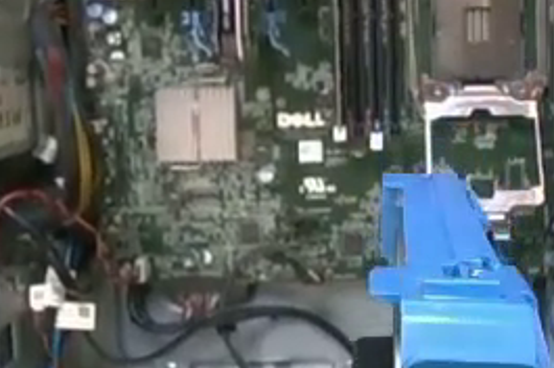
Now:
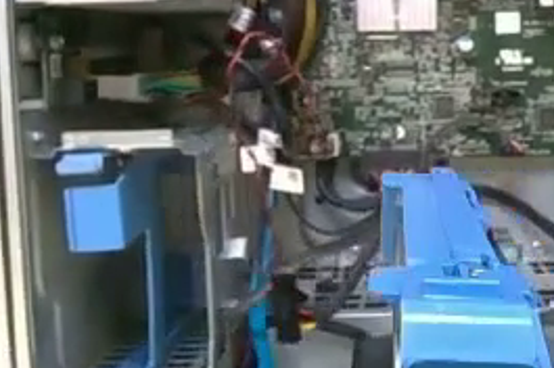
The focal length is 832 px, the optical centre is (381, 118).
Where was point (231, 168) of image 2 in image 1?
[14, 310]
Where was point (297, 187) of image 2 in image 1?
[88, 322]
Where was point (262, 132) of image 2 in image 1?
[49, 272]
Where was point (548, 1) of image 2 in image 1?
[341, 134]
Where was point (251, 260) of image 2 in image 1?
out of view
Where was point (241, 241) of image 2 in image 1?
out of view
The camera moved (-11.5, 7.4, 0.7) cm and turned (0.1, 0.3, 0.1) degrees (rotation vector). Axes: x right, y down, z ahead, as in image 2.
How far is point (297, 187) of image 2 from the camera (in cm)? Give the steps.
Match in image 1: (88, 322)
Lens distortion: small
Corrected for the turn = (88, 322) rotated by (-0.1, -0.3, -0.1) degrees = (83, 324)
Shift in x = 83 - 297 = -214 px
Pixels from centre = 83 - 381 = -298 px
Depth = (focal length * move right - pixels from centre * move ahead) / shift = (832 * (-11.5) - (-298) * 0.7) / (-214) = (-9568 - (-208.6)) / (-214) = -9359.4 / (-214) = 43.7 cm
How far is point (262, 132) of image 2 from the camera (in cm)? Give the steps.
Match in image 1: (49, 272)
Lens distortion: small
Corrected for the turn = (49, 272) rotated by (-0.1, -0.3, -0.1) degrees = (44, 274)
Shift in x = 44 - 262 = -218 px
Pixels from centre = 44 - 381 = -337 px
Depth = (focal length * move right - pixels from centre * move ahead) / shift = (832 * (-11.5) - (-337) * 0.7) / (-218) = (-9568 - (-235.9)) / (-218) = -9332.1 / (-218) = 42.8 cm
